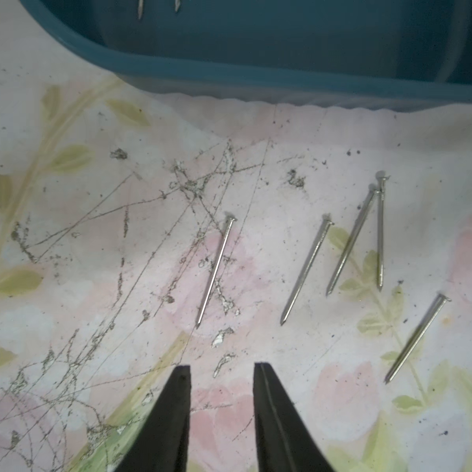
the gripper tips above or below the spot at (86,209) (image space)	below
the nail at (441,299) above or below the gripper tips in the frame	above
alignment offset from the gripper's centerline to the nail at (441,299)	16 cm right and 4 cm down
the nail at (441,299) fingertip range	19 cm
